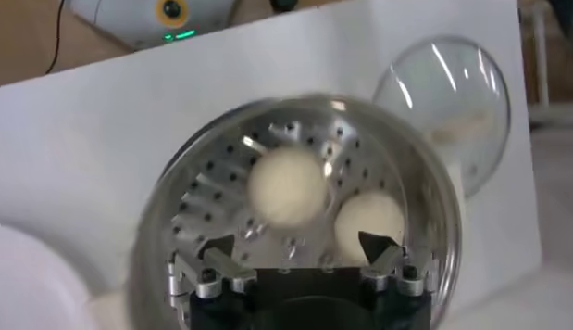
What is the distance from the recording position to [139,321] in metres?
0.242

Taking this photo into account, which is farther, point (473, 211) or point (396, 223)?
point (473, 211)

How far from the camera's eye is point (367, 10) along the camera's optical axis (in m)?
0.470

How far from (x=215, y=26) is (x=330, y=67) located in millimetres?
594

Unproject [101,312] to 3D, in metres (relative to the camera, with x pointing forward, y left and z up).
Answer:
(0.233, 0.145, -0.115)

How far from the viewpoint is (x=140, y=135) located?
1.328 ft

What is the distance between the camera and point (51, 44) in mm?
997

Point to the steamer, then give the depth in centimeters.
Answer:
[301, 193], 27.3 centimeters

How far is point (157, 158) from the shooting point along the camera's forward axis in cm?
41.4

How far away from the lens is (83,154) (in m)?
0.389

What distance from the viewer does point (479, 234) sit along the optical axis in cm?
58.4

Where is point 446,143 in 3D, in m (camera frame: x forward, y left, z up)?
(0.486, -0.255, 0.035)

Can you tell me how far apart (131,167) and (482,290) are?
2.240 feet

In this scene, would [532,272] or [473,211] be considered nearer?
[473,211]

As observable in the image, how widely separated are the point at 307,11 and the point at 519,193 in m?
0.534

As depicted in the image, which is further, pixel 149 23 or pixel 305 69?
pixel 149 23

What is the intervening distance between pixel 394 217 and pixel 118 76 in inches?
14.89

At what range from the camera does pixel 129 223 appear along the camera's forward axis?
0.414 m
